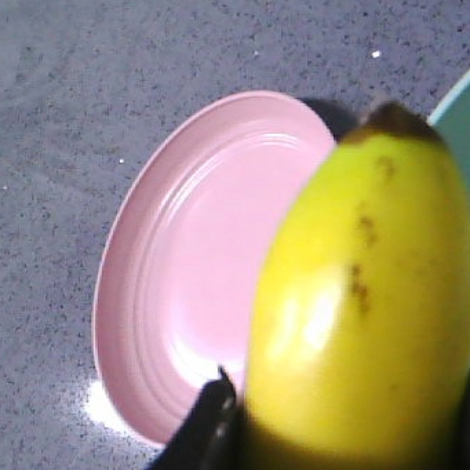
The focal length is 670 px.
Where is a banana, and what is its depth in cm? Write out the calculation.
Pixel: (364, 306)
Edges: (252, 336), (468, 362)
Size in the image = sqrt((468 - 252)^2 + (362 - 336)^2) = 218 px
Actual size: about 3.0 cm
Depth = focal length * actual size / size in the image = 670 * 3.0 / 218 = 9.2 cm
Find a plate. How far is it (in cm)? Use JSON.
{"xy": [193, 230], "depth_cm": 40.6}
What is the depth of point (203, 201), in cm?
40.7
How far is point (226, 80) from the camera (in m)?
0.443
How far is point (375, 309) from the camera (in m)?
0.084
